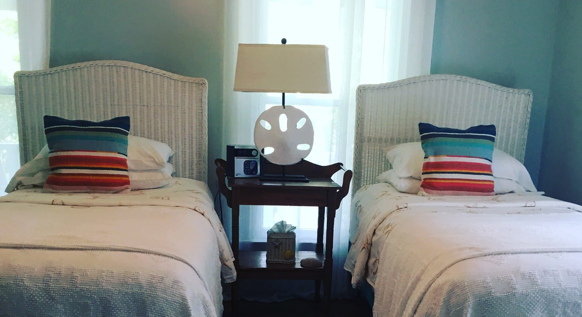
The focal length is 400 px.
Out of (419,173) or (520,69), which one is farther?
(520,69)

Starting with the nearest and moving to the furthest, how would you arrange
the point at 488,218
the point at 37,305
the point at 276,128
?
the point at 37,305, the point at 488,218, the point at 276,128

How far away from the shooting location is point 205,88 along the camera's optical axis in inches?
85.3

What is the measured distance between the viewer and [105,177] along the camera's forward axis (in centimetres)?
171

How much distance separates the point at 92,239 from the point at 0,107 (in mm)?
1537

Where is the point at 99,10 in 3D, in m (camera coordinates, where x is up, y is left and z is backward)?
(0.80, 1.03, -2.16)

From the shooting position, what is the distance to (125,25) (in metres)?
2.18

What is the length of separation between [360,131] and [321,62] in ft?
1.84

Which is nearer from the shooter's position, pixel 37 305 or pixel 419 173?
pixel 37 305

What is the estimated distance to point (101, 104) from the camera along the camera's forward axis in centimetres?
213

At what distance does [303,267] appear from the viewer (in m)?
1.94

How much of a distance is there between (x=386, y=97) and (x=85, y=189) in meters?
1.60

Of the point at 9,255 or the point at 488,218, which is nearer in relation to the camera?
the point at 9,255

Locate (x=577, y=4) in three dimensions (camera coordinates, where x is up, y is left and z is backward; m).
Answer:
(0.90, -1.66, -2.32)

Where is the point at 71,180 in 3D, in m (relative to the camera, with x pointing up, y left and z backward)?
(-0.09, 0.93, -1.68)

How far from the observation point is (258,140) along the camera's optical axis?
1965 mm

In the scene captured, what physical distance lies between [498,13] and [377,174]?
1226 mm

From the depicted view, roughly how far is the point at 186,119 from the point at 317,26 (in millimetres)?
888

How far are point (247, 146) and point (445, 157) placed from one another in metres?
0.97

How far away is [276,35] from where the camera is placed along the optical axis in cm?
221

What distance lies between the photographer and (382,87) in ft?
7.39

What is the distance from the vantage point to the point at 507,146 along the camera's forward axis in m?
2.40

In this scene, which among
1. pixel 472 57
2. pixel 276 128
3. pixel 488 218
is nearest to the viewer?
pixel 488 218
